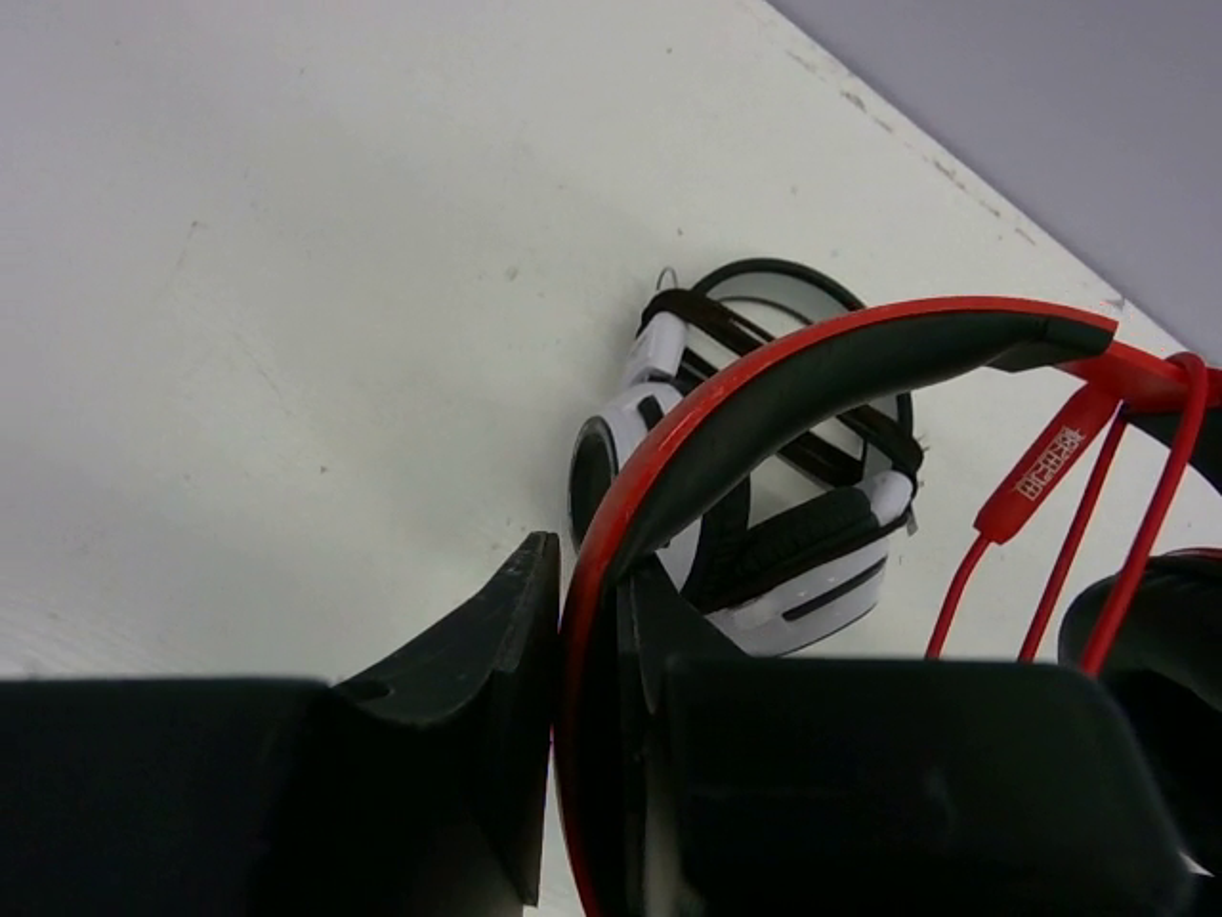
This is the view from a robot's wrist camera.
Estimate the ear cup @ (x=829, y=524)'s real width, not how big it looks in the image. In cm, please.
Best guess: 2.5cm.
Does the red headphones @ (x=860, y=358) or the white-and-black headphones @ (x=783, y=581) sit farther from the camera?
The white-and-black headphones is the farther one.
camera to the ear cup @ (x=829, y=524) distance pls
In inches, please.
11.9in, roughly.
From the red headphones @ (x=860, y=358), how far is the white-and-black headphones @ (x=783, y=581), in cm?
Best guess: 17.7cm.
